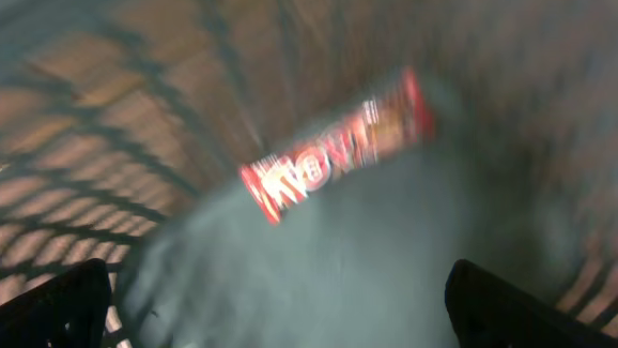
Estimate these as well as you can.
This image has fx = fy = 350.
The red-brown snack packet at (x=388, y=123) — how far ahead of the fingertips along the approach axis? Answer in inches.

8.8 inches

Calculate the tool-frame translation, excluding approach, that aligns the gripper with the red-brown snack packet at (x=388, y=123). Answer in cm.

right: 10.0 centimetres, down: 4.0 centimetres

